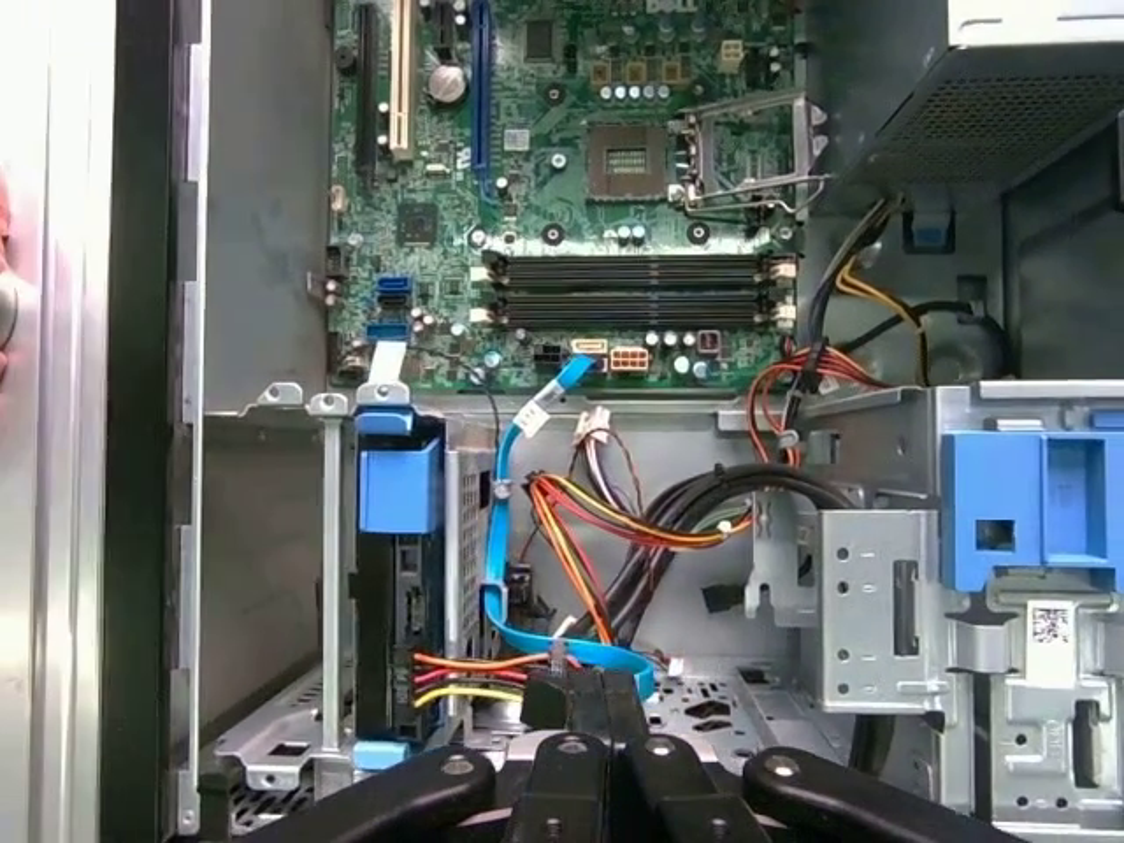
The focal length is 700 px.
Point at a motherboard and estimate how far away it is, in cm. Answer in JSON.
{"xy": [571, 176], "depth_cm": 36.6}
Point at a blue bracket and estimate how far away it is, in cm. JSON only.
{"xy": [1031, 499], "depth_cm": 19.6}
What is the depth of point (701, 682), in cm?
35.7
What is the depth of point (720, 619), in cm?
37.0
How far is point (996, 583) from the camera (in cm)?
20.5
